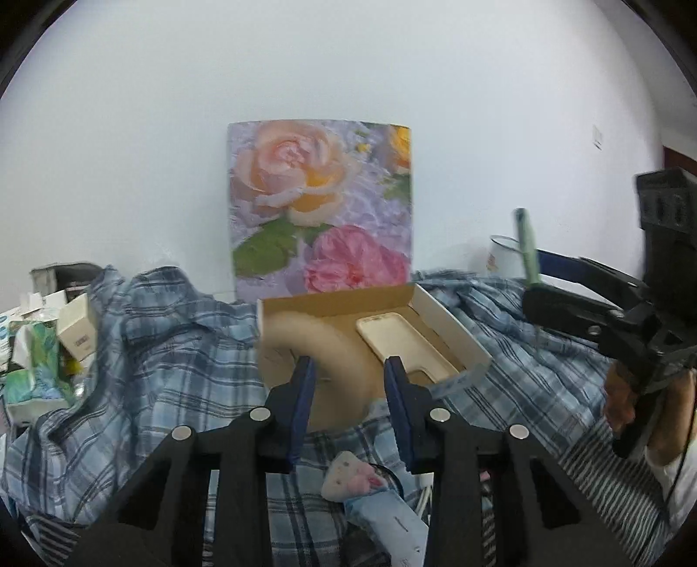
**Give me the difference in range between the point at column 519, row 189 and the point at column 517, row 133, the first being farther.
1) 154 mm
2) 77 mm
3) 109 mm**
2)

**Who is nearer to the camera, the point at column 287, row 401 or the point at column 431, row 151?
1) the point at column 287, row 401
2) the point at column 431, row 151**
1)

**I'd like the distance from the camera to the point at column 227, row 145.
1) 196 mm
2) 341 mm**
2)

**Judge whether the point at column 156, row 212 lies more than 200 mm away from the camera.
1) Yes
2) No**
1)

